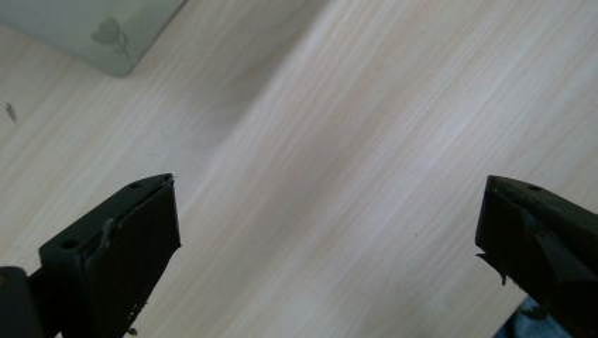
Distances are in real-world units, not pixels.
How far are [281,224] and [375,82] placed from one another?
12.2 cm

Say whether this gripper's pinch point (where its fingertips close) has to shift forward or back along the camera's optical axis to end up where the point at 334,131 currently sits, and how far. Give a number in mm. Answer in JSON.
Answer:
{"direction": "forward", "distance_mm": 106}

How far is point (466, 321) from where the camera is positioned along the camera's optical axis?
0.698 ft

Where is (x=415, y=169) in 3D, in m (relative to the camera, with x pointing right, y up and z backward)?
(0.082, 0.000, -0.216)

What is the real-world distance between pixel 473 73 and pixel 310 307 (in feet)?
0.664

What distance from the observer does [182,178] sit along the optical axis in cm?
22.6

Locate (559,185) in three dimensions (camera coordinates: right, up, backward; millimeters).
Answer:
(180, -11, -210)

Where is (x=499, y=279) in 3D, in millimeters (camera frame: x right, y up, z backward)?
(140, -77, -212)

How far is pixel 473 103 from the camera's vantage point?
21.4cm

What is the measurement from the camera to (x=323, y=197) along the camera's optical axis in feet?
0.721

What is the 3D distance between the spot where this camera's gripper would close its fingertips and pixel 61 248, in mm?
79

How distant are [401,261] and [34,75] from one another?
309 millimetres

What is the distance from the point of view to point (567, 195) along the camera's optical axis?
20.9cm

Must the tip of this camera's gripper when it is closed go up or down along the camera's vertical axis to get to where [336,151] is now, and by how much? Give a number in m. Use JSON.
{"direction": "up", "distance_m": 0.020}

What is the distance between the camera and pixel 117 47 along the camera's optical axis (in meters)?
0.201

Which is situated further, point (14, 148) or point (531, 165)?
point (14, 148)

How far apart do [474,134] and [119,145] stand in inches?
10.21

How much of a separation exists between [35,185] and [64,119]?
5.6cm

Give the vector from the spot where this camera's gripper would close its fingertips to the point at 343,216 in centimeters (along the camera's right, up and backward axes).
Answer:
(2.2, -2.6, -10.5)

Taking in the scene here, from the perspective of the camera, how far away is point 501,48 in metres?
0.213

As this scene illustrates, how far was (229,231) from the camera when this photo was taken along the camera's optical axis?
22.4 cm

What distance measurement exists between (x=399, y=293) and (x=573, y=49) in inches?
8.16

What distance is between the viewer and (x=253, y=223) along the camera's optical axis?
22.3 centimetres

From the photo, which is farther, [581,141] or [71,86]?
[71,86]
